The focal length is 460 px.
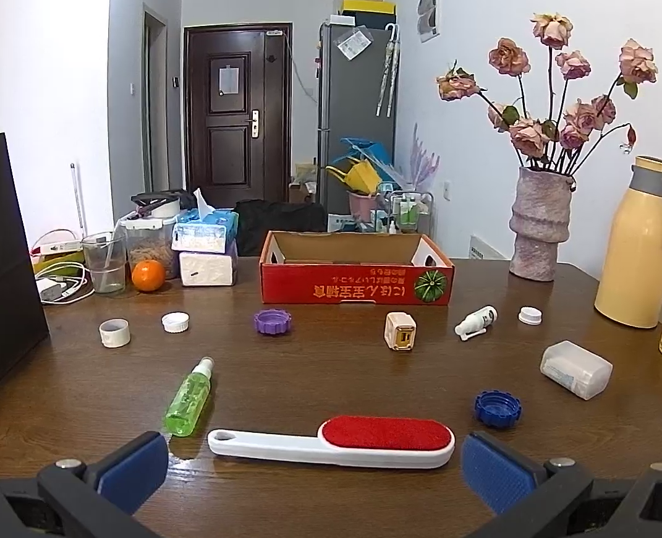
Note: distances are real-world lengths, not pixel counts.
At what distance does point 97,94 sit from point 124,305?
252.0 centimetres

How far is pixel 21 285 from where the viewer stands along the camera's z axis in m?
0.572

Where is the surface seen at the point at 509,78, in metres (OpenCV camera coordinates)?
(0.671, -0.732, 1.558)

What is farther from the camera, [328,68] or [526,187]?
[328,68]

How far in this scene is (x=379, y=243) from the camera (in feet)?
3.226

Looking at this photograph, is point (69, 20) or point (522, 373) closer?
point (522, 373)

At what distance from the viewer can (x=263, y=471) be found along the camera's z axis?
0.398m

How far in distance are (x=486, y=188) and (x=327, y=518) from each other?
5.609 feet

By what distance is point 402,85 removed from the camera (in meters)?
3.127

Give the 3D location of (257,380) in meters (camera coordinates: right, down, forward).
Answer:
(-0.090, 0.135, 0.552)

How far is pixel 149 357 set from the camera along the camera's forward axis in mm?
592

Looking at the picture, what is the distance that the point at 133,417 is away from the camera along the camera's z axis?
0.460 meters

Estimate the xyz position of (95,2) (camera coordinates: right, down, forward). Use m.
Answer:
(-1.515, -1.823, 2.406)

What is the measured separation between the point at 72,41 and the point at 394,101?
7.679 ft

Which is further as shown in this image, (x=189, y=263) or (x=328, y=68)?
(x=328, y=68)

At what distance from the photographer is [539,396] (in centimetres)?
52.7

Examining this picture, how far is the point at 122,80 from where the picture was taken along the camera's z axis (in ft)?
9.558

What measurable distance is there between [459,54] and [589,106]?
149.4 cm

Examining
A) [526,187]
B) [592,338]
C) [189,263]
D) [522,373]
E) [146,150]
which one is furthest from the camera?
[146,150]

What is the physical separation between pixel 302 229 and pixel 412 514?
1.857 metres

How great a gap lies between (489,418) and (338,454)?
17.9 centimetres

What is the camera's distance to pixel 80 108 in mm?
2623

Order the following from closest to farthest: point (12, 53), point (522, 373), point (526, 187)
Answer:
point (522, 373), point (526, 187), point (12, 53)
